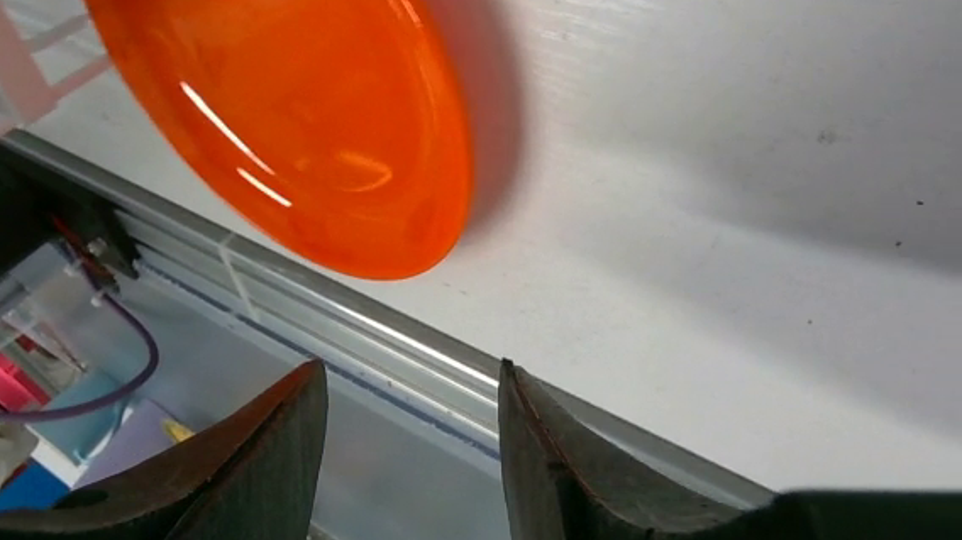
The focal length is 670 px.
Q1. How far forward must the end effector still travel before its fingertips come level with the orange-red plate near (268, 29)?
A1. approximately 0.101 m

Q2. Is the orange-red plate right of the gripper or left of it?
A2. left

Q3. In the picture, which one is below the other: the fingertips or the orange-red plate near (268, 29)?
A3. the fingertips

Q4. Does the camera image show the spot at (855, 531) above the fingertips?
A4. no

